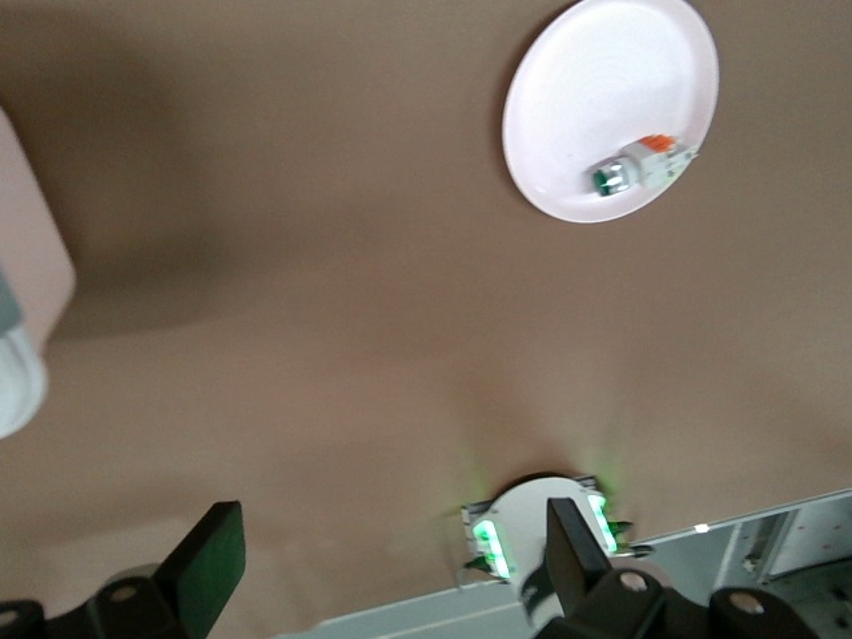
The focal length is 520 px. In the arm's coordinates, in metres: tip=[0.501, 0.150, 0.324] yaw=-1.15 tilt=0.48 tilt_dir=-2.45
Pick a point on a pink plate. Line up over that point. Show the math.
Pink plate: pixel (586, 79)
Going straight down, the gripper lands at: (356, 182)
Offset right in the image ≈ 0.193 m
Offset up in the image ≈ 0.076 m
Image right, in the arm's axes = (cos(yaw), sin(yaw)) = (cos(-1.15), sin(-1.15)) = (0.408, -0.913)
Image up, in the arm's axes = (-sin(yaw), cos(yaw)) = (0.913, 0.408)
Move = offset right × image right + offset up × image up = 0.193 × (0.408, -0.913) + 0.076 × (0.913, 0.408) = (0.148, -0.145) m
New position = tip + move = (0.501, 0.150) + (0.148, -0.145) = (0.649, 0.005) m
Length of the move = √(0.148² + (-0.145)²) = 0.207 m
Lined up to begin with (within 0.02 m)? 0.207 ≥ 0.02, so no
